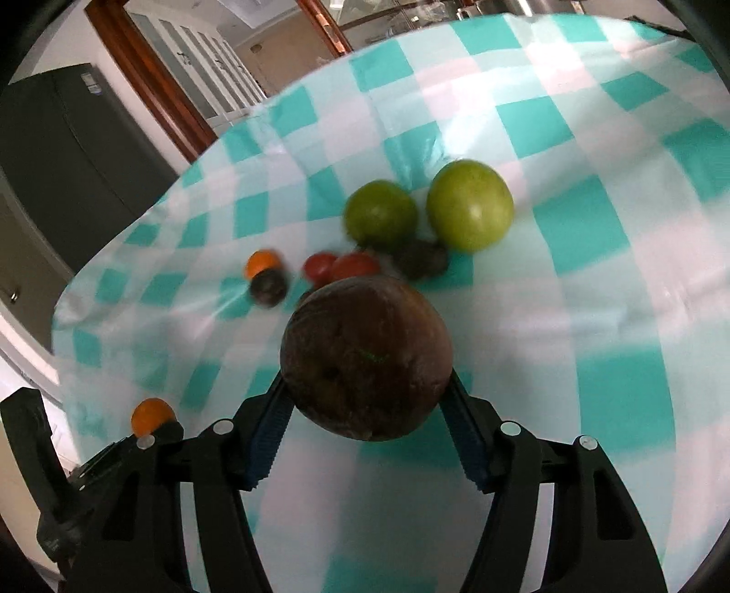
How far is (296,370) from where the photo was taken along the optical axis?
3.49 inches

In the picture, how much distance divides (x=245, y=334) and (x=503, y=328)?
0.230 metres

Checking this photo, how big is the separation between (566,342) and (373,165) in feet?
0.728

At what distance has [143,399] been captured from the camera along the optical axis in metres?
0.269

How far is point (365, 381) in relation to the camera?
0.082 meters

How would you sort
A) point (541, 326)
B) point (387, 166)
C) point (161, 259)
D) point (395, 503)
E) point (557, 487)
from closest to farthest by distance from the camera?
point (557, 487) → point (395, 503) → point (541, 326) → point (387, 166) → point (161, 259)

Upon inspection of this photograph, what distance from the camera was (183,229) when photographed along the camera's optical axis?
0.366 meters

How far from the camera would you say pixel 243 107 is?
5.655 feet

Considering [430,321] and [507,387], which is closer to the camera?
[430,321]

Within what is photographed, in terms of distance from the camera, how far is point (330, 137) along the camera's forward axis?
25.3cm

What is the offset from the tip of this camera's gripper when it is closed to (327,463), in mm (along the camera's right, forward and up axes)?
(-23, 11, -55)

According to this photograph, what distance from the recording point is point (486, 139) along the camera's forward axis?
198 millimetres

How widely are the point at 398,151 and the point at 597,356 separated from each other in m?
0.227

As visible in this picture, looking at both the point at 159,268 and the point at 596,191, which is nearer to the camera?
the point at 596,191

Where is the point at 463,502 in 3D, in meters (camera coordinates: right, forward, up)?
(0.044, 0.098, -0.091)

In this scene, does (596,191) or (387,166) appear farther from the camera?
(387,166)

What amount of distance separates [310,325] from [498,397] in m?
0.100

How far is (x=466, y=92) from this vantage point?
18.8 cm

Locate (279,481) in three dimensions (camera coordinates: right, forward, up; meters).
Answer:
(-0.054, 0.144, -0.111)

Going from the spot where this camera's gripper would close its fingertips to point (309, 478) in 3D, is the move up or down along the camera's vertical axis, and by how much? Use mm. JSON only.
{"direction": "down", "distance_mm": 66}

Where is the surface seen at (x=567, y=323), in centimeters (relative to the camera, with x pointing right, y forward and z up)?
(11.2, 12.7, -1.2)

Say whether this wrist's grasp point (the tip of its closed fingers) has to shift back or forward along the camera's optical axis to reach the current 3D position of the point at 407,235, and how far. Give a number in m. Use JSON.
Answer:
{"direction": "forward", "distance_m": 0.085}

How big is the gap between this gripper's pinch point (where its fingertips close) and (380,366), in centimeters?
5.2

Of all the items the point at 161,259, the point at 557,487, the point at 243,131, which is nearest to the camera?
the point at 557,487

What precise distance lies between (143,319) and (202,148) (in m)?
1.099

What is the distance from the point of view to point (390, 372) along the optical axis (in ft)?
0.265

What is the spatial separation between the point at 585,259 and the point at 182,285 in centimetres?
39.5
